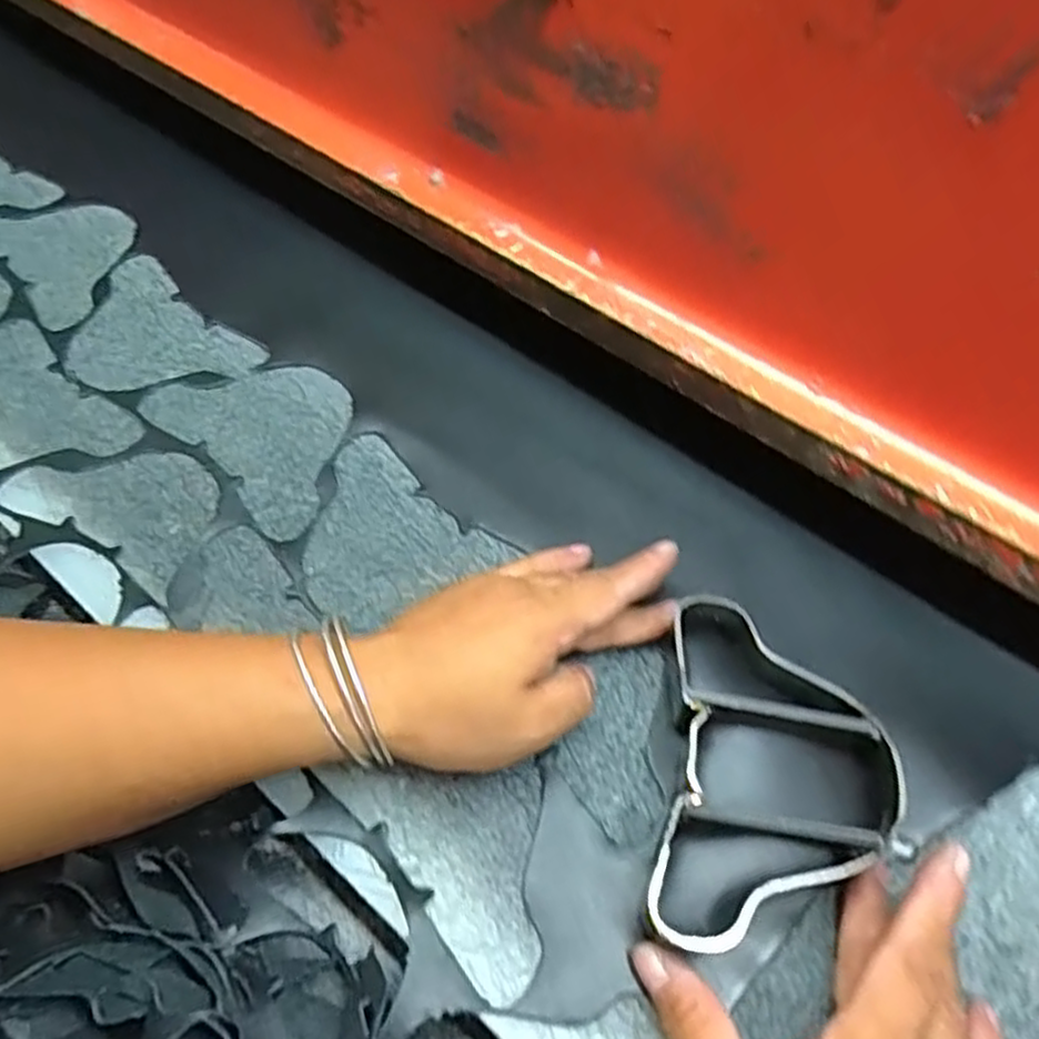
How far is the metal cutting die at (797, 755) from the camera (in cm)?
32.3
